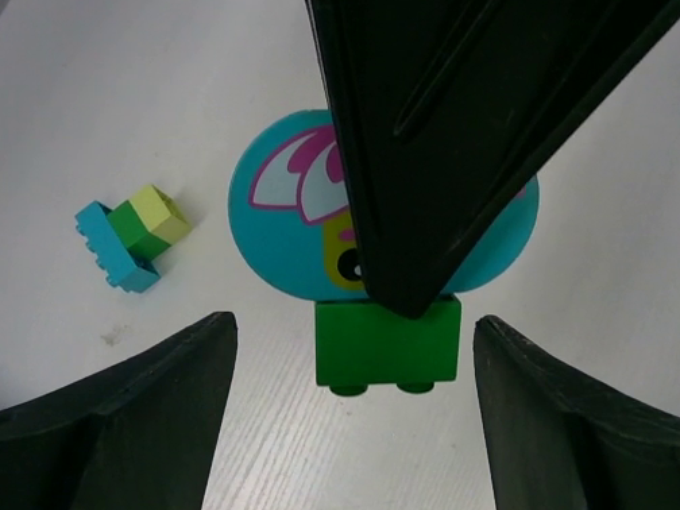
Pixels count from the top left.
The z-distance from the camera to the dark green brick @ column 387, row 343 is 11.2 centimeters.
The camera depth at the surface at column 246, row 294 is 36.7 centimeters.
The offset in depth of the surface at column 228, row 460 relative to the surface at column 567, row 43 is 25.5 centimeters.
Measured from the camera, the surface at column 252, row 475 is 33.4 centimeters away.
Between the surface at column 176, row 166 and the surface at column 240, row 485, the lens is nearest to the surface at column 240, row 485.
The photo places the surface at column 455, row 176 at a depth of 9.3 centimeters.
